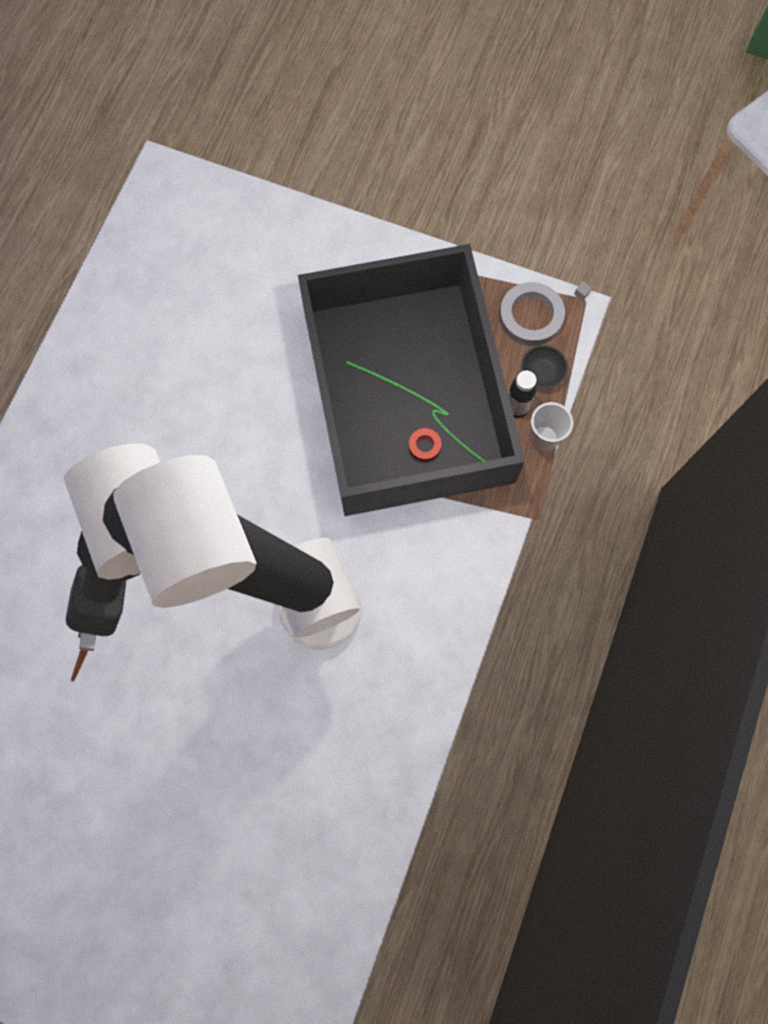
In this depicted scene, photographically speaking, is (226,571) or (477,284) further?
(477,284)

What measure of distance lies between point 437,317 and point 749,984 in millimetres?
1703

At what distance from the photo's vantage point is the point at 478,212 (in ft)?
9.055

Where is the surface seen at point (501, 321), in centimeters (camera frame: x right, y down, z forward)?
(21.1, -34.1, 172.1)

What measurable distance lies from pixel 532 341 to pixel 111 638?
2.907ft

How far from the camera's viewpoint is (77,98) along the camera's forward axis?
2.864 metres

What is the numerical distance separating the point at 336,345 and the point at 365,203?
1.204 metres

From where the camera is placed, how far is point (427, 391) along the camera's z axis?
1.696 metres

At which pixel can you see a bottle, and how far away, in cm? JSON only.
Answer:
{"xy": [522, 393], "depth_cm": 159.2}

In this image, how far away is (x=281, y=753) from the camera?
5.050 ft

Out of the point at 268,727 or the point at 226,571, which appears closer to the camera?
the point at 226,571

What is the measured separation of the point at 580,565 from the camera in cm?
248.8

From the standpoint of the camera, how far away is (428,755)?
1538 millimetres

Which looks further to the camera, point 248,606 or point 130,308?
point 130,308

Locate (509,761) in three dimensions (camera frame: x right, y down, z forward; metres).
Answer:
(0.308, 0.613, 2.360)

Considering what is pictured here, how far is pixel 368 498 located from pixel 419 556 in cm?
14.3

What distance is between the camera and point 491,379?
1617 mm

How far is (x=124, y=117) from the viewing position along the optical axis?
284.6 cm
